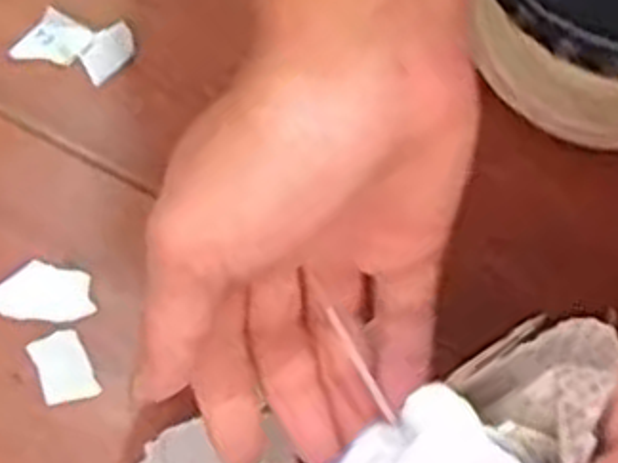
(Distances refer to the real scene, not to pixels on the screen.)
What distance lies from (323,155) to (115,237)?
16.4 centimetres

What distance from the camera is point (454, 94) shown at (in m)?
0.313

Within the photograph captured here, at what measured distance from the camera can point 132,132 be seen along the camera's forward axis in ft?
1.519

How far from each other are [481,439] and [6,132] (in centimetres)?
21.6

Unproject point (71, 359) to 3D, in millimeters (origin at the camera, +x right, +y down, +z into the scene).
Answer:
(-79, 42, 438)

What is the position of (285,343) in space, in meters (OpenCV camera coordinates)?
(-0.007, 0.032, 0.380)

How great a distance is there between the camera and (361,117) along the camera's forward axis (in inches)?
11.99

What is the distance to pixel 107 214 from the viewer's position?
454 millimetres

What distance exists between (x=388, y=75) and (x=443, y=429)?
0.290 ft

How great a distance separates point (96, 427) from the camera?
43.4 centimetres

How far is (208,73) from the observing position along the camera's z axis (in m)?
0.468

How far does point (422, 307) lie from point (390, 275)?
0.052ft

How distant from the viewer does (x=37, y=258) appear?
1.469 feet

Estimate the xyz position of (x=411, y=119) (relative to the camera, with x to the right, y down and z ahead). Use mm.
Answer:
(23, -26, 311)

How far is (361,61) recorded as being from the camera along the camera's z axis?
0.299 m

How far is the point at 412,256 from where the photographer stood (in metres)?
0.360

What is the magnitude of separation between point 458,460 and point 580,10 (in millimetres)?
160

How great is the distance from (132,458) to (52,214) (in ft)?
0.289
